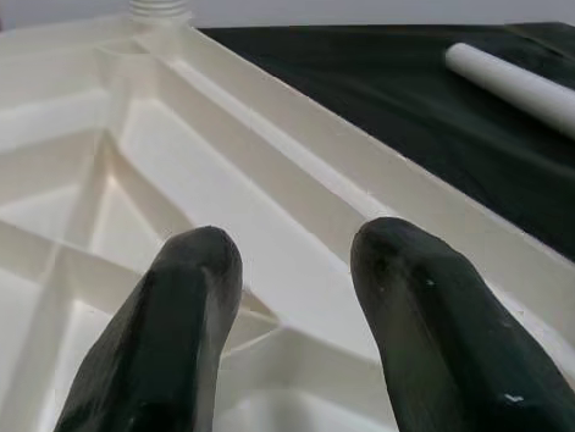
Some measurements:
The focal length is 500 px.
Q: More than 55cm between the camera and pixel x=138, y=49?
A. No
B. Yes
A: A
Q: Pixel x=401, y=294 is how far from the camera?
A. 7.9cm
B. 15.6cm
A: A
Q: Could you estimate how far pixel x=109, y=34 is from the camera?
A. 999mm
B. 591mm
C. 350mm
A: C
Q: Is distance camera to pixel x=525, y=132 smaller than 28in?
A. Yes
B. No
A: A
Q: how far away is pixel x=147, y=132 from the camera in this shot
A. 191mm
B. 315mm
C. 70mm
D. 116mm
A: B
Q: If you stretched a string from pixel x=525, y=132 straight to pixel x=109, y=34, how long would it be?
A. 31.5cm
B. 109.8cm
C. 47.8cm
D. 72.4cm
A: A
